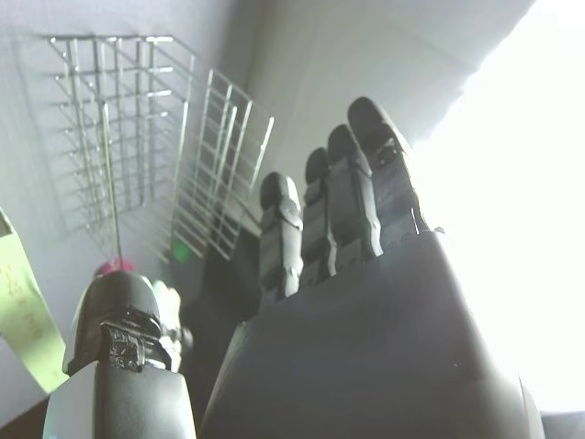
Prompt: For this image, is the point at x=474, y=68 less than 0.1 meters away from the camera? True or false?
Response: false

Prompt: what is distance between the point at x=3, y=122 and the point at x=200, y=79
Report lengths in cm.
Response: 19.7 centimeters

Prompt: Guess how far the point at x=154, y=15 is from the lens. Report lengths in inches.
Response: 11.3 inches

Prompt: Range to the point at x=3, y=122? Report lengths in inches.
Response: 9.8 inches

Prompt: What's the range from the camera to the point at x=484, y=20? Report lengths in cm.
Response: 29.9 centimeters

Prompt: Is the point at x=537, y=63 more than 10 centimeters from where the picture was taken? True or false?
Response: true

